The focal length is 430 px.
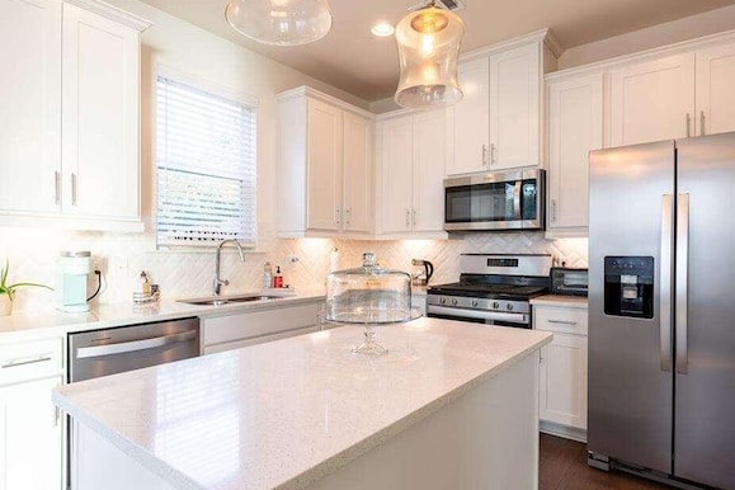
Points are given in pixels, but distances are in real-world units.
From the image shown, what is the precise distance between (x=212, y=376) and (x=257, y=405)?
0.91 ft

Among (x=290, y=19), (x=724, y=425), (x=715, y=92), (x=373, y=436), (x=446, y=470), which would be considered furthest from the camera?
(x=715, y=92)

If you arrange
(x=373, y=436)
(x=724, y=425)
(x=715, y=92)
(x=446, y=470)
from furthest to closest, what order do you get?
1. (x=715, y=92)
2. (x=724, y=425)
3. (x=446, y=470)
4. (x=373, y=436)

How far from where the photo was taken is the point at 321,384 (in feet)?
3.73

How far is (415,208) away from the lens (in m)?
3.93

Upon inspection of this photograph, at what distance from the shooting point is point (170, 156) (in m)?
2.90

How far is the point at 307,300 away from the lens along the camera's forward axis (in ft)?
10.2

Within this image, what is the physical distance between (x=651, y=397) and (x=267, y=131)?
316cm

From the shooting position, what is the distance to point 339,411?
0.95 metres

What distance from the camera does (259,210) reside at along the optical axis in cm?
347

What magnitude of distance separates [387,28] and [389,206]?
1549mm

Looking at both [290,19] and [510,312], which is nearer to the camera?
[290,19]

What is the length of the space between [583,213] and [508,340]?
1.80 m

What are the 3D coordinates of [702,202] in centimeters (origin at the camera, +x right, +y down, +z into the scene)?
(166, -21, 220)

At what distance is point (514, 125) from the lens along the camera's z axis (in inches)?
130

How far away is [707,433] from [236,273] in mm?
2994

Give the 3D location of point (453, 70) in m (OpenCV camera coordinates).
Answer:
(0.32, -0.64, 1.61)

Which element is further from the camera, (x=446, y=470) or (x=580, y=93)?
(x=580, y=93)

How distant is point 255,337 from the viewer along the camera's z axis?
2726mm

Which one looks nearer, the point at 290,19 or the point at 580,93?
the point at 290,19

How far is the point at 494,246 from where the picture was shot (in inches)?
146

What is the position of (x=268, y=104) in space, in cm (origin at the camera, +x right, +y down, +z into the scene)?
(-82, -116, 357)

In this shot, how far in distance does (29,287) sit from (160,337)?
2.54 feet
